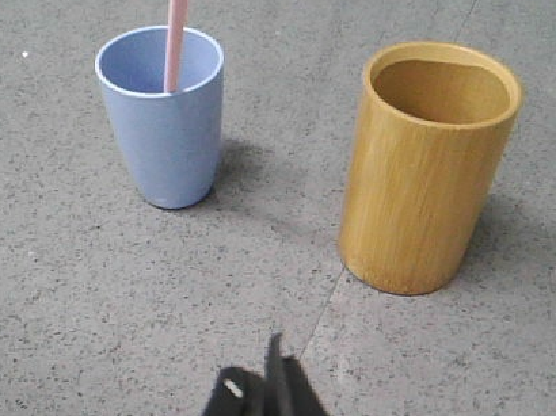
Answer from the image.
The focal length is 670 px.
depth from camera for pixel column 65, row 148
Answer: 51.3 cm
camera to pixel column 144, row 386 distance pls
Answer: 36.7 cm
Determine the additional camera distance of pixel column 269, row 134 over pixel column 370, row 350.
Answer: 14.3 cm
